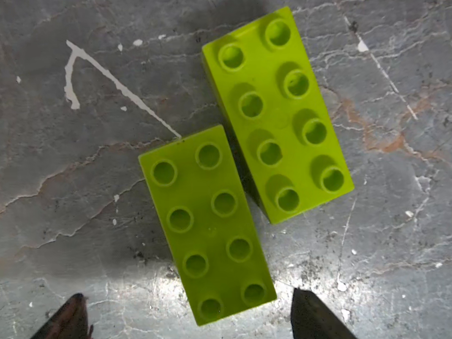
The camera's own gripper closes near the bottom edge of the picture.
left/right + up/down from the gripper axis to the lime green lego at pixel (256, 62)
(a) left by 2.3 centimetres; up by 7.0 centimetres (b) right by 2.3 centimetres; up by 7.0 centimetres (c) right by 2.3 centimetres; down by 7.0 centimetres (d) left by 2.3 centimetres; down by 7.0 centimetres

b

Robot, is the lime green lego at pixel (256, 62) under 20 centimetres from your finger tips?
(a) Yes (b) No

a

